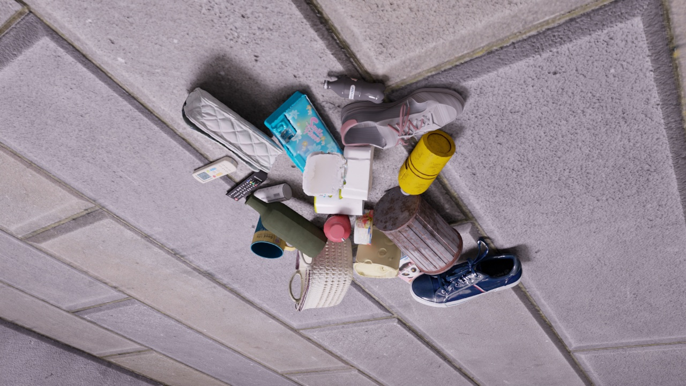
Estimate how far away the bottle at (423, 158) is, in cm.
100.1
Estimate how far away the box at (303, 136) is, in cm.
98.1
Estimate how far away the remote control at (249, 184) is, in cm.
117.4
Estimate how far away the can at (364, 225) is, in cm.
118.5
